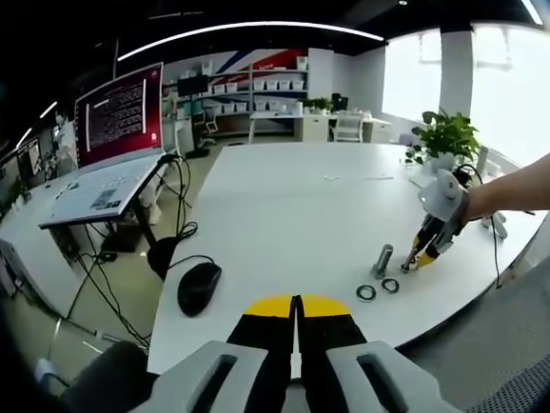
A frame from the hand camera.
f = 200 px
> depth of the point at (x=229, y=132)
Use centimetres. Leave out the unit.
487.4
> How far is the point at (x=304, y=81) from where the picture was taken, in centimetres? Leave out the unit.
455.4
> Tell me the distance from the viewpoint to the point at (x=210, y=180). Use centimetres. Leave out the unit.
75.8
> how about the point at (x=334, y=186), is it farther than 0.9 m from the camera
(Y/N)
N.
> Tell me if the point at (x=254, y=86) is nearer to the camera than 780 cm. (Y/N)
Y.
